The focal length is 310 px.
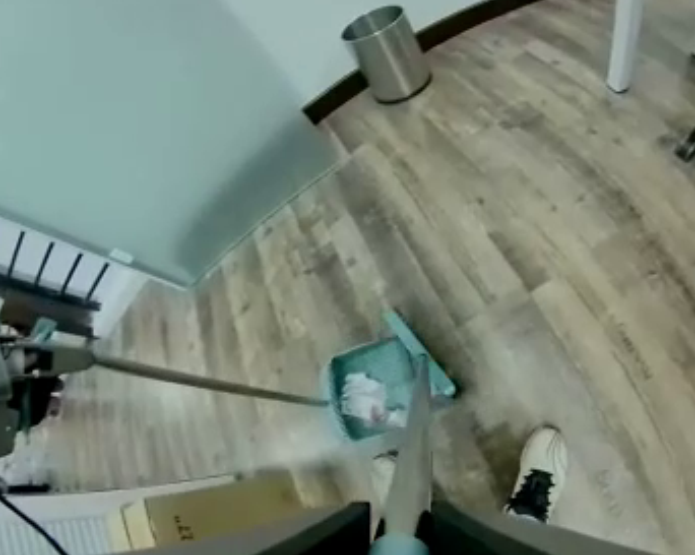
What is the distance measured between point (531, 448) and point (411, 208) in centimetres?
72.0

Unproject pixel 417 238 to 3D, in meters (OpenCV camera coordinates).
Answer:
(0.194, -0.113, 0.862)

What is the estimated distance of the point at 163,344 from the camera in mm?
1380

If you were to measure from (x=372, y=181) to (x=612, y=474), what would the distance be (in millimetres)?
1060

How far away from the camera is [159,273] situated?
1.282 meters

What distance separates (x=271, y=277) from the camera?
1114 millimetres

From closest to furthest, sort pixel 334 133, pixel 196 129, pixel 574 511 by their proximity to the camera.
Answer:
pixel 574 511
pixel 196 129
pixel 334 133

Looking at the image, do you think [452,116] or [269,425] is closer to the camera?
[269,425]

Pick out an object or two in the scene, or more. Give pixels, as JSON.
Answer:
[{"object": "broom", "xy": [391, 513]}]

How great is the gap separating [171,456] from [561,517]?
141.9 cm

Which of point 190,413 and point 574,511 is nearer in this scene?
point 574,511

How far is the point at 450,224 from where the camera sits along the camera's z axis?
82.6cm

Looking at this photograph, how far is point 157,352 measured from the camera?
1391 millimetres

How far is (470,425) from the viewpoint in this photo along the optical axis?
593 millimetres

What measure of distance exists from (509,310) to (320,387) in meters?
0.556

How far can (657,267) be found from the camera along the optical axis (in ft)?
1.658

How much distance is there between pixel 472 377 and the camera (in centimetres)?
63.7

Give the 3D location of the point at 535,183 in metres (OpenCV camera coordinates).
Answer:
(0.491, -0.277, 0.743)
